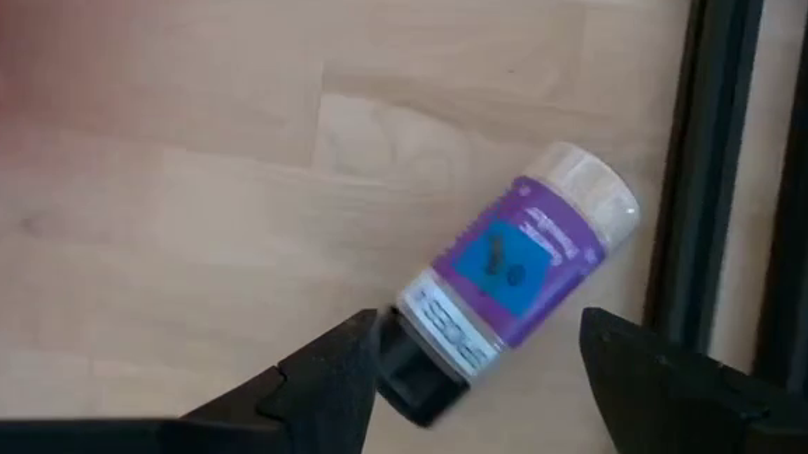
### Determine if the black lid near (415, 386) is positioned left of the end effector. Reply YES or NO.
YES

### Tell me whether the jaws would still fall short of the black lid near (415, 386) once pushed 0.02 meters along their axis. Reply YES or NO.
YES

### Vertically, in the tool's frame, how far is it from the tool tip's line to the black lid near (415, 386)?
down by 0.045 meters

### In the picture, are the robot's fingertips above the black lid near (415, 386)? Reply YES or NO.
YES

